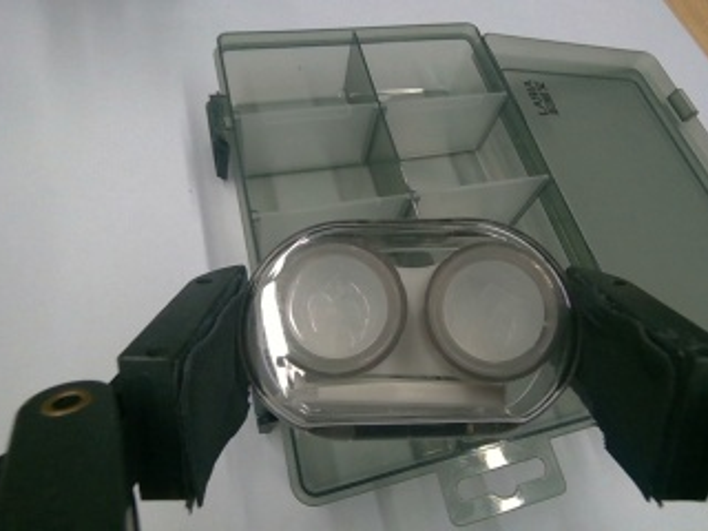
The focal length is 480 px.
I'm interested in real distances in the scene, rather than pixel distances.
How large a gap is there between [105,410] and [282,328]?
2.7cm

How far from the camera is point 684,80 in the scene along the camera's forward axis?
0.315 meters

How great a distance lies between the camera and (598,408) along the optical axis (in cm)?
7.7

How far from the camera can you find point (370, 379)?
0.076 m

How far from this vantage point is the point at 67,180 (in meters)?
0.220

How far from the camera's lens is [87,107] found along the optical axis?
0.239 metres

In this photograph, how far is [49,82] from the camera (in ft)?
0.795

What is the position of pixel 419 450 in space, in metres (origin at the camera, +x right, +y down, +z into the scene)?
(0.020, 0.058, 0.150)

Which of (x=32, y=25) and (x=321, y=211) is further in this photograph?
(x=32, y=25)

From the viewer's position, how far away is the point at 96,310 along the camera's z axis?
196mm

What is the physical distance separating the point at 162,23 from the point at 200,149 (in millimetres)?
92

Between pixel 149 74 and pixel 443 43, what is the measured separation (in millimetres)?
154

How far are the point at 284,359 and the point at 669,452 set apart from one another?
0.056m

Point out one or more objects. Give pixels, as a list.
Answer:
- clear oval plastic blister pack (408,324)

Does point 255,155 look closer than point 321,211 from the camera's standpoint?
No

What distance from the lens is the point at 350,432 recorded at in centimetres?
7.4

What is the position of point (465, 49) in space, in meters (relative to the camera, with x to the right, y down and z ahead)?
(0.058, -0.112, 0.248)

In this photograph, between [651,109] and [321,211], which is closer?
[321,211]
